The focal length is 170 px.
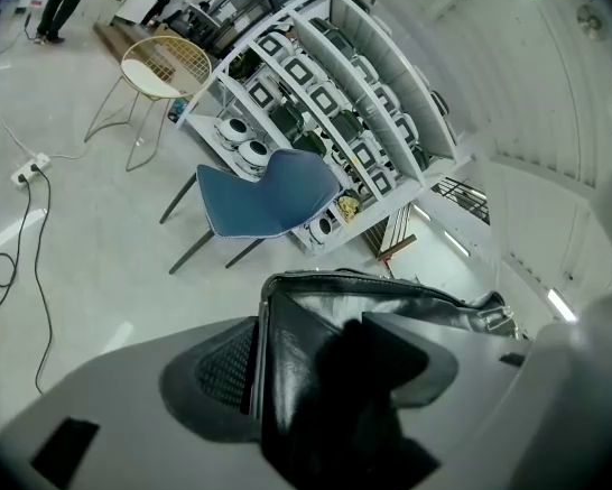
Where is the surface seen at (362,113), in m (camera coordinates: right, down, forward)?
(0.403, -0.922, 0.966)

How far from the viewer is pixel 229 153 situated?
110.4 centimetres

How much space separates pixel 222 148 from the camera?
3.543 feet

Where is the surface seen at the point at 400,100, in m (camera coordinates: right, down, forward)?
(0.707, -1.060, 0.903)

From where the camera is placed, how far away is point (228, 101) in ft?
4.20

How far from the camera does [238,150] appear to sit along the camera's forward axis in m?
1.14

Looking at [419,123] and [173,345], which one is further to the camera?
[419,123]

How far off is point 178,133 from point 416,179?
1.93 metres

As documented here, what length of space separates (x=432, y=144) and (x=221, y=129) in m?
1.62

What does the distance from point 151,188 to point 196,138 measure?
701 millimetres

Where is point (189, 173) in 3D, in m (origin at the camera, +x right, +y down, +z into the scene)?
(-0.792, -0.480, 0.958)

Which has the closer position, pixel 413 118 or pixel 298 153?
pixel 298 153

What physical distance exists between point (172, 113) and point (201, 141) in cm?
38.5

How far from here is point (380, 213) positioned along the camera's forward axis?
4.146ft

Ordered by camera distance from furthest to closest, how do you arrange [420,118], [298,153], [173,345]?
[420,118] → [298,153] → [173,345]

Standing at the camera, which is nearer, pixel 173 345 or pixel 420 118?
pixel 173 345

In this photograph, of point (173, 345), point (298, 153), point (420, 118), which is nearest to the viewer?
point (173, 345)

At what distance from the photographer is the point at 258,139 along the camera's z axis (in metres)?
1.16

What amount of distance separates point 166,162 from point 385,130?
1521mm

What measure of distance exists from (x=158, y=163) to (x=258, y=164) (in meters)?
0.68

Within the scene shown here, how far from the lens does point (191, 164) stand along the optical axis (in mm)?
990

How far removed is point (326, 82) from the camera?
0.75m

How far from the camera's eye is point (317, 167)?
60.2 centimetres
